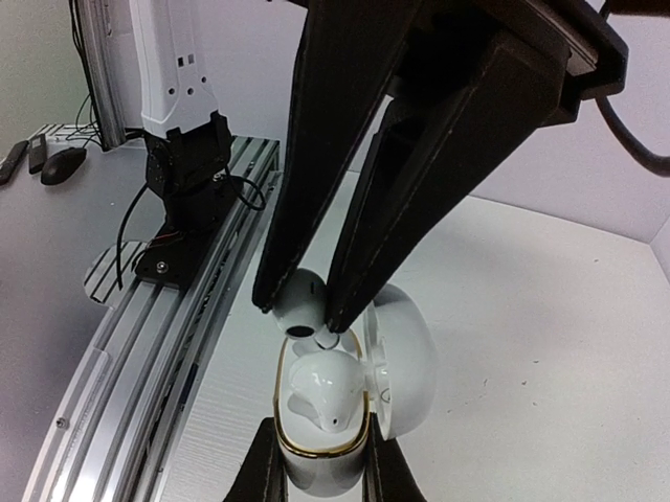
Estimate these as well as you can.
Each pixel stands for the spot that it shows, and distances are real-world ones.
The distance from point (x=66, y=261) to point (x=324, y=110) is forty-six centimetres.
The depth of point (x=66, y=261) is thirty-eight centimetres.
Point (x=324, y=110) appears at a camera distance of six centimetres.
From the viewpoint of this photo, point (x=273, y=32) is forty-three centimetres away.
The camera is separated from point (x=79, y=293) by thirty-five centimetres.
